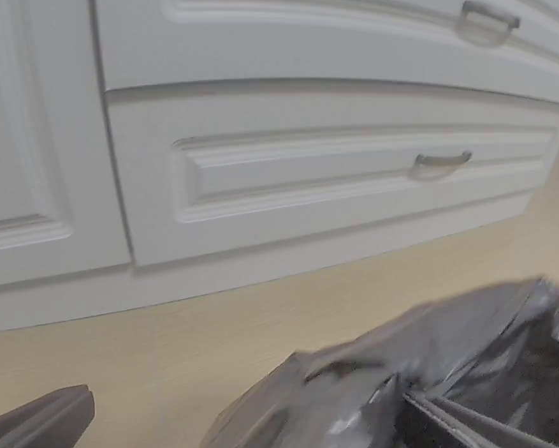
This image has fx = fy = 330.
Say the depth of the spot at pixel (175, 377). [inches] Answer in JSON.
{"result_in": 12.4}

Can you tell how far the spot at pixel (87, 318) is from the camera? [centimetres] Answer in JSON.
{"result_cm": 35.3}

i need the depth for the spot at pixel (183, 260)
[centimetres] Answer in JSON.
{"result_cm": 35.9}

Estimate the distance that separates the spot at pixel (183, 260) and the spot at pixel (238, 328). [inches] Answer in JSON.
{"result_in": 4.1}

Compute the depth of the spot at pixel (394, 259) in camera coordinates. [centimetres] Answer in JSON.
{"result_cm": 51.0}

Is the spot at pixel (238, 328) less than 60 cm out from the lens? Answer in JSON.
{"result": true}

